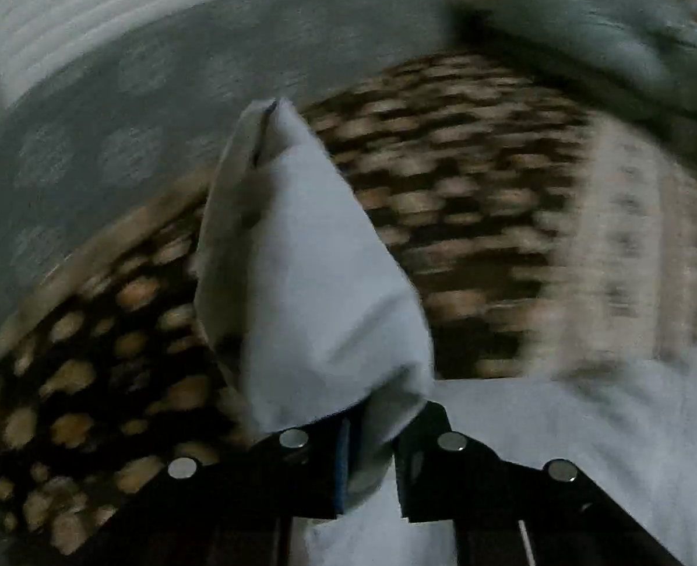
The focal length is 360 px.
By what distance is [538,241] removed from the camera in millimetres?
373

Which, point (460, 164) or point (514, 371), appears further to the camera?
point (460, 164)

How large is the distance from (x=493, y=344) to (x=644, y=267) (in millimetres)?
252

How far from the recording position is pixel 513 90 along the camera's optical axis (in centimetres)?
61.4

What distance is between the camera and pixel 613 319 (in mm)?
302

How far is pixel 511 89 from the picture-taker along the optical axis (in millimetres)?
618

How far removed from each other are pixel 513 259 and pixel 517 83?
1.748 ft

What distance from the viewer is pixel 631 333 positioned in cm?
29.0

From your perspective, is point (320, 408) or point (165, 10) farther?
point (165, 10)

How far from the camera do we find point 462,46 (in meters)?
0.790

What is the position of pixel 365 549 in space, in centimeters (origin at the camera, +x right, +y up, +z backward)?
(0.9, -18.4, -19.9)

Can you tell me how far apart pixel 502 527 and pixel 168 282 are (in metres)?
0.373

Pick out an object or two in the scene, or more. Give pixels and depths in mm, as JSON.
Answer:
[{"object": "dark floral cover", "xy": [110, 366], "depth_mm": 291}]

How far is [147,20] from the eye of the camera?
1.072 ft

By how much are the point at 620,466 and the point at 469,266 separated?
9.77 inches

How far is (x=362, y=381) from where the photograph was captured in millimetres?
93

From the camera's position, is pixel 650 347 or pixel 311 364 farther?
pixel 650 347

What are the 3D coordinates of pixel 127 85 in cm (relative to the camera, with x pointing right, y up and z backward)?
(-28.9, 25.1, -34.8)
